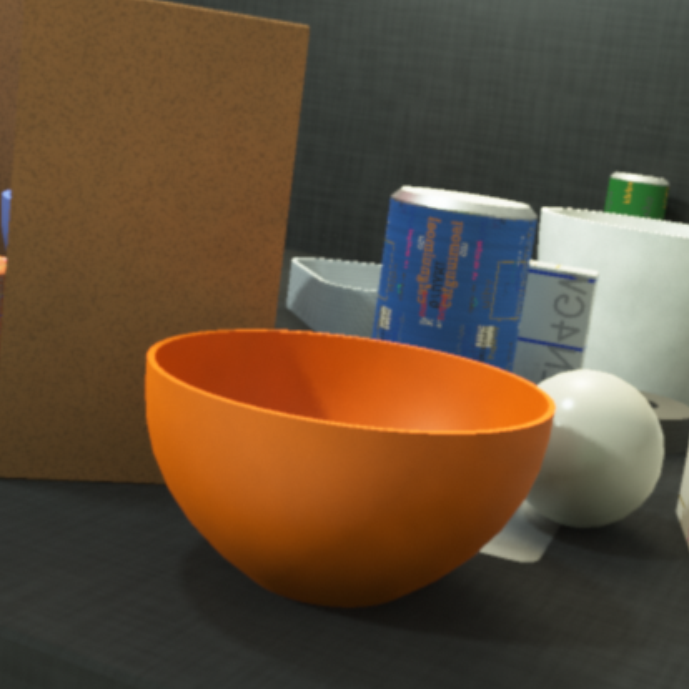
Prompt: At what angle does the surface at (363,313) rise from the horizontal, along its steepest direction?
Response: Around 90°.

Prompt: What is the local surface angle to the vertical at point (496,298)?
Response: Around 0°.

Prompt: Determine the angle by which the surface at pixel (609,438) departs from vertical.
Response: Around 25°.

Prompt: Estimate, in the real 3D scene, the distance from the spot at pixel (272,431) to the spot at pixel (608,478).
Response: Around 172 millimeters.

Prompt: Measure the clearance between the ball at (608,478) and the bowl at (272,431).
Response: Around 36 millimeters.

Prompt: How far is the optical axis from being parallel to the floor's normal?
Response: Around 79°.

